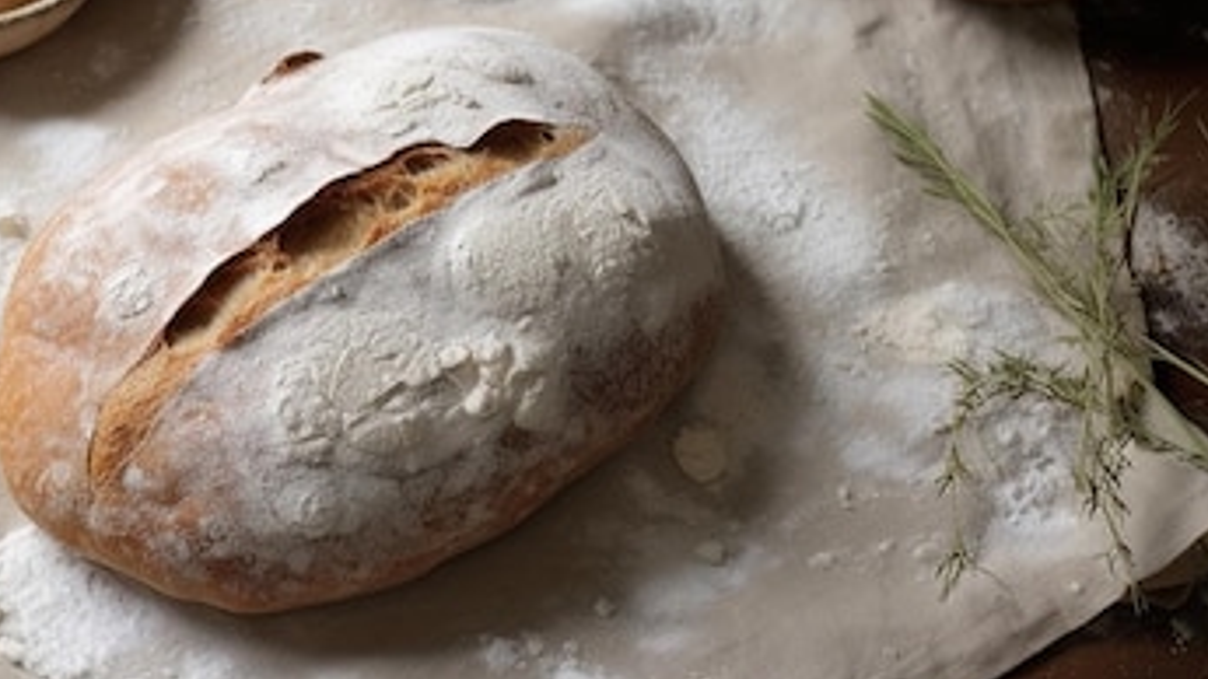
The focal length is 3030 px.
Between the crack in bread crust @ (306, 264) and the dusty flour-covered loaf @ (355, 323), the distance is 26 millimetres.
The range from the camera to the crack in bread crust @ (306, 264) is 882 millimetres.
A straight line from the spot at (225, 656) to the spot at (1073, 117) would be 339 millimetres long.
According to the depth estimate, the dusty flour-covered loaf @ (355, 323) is 869 millimetres from the camera.
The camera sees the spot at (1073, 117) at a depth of 997 millimetres.
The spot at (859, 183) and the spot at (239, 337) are 236 millimetres apart.
